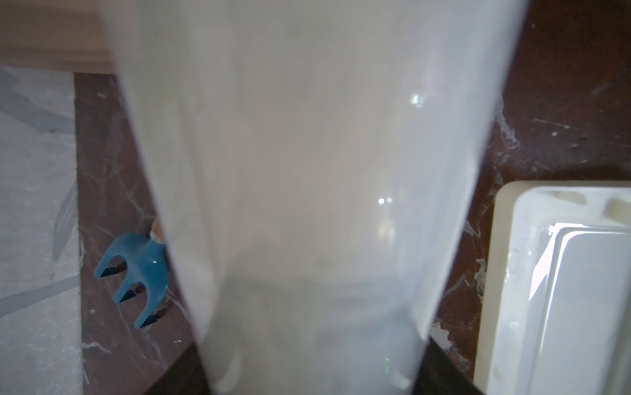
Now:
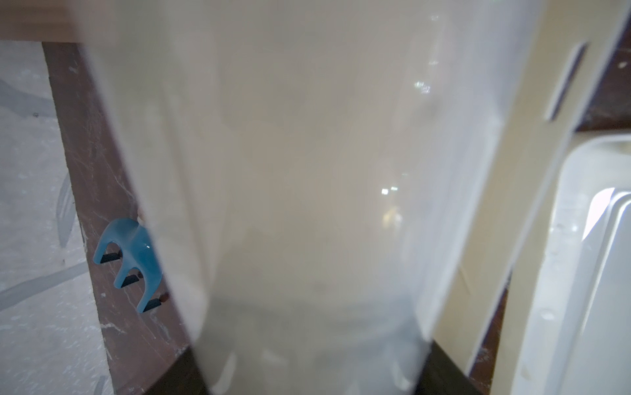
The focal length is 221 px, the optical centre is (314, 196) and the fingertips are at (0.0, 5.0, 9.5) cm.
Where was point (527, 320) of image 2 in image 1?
[496, 328]
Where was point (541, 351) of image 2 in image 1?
[509, 356]
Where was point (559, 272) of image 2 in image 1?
[519, 288]
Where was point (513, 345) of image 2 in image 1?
[487, 351]
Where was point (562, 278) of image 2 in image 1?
[522, 293]
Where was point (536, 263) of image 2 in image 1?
[501, 280]
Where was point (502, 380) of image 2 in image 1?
[481, 383]
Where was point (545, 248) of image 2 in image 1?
[506, 268]
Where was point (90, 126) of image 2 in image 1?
[109, 145]
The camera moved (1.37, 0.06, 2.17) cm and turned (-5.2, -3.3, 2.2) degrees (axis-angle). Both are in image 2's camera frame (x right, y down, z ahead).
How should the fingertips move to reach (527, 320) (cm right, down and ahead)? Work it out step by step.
In image 1: (496, 328)
Lens distortion: small, but non-square pixels can throw off triangulation
Depth by eye ~ 10.4 cm
Right of the camera ~ 10.1 cm
Down from the camera ~ 5.5 cm
From the fingertips = (right, down, depth) - fingertips = (10.1, 5.5, 10.4) - (0.0, 5.0, 9.5) = (10.1, 0.5, 0.9) cm
Between the fingers? no
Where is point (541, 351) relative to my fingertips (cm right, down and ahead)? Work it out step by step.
In image 1: (509, 356)
Lens distortion: small
Corrected for the turn = (509, 356) rotated by (5.2, 3.3, -2.2) degrees = (526, 327)
Parallax in y = 327 - 351 = -24 px
Pixels from centre = 327 - 196 = 131 px
Depth = (focal length * move down - pixels from centre * move ahead) / parallax = (221 * 0.06 - 131 * 2.17) / (-24) = (13.26 - 284.27) / (-24) = -271.01 / (-24) = 11.3 cm
Right of the camera ~ 11.7 cm
Down from the camera ~ 7.4 cm
From the fingertips = (right, down, depth) - fingertips = (11.7, 7.4, 11.3) - (0.0, 5.0, 9.5) = (11.7, 2.4, 1.8) cm
Between the fingers? no
